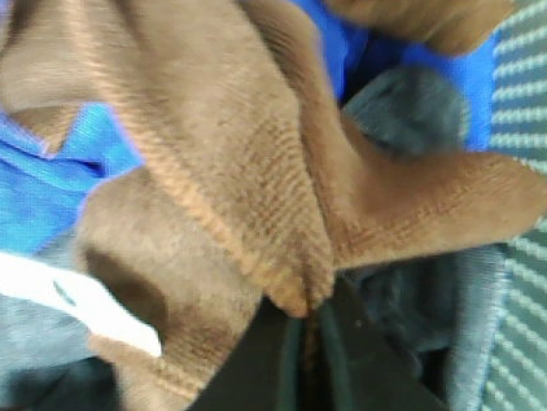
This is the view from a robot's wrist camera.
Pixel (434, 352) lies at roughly 273 mm from the camera.
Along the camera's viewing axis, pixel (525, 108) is 253 mm out.
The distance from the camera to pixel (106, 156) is 270 mm.
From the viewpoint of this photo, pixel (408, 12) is 255 mm away.
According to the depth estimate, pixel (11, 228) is 265 mm from the camera.
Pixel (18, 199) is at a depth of 263 mm.
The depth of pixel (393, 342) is 261 mm.
